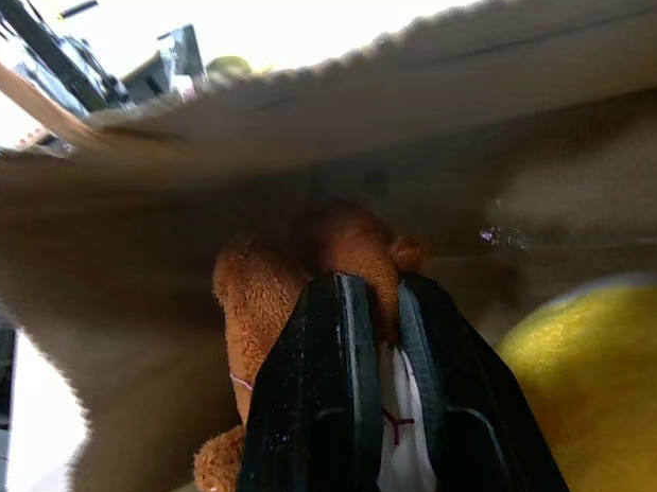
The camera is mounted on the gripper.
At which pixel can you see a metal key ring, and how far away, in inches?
There isn't a metal key ring in this view.
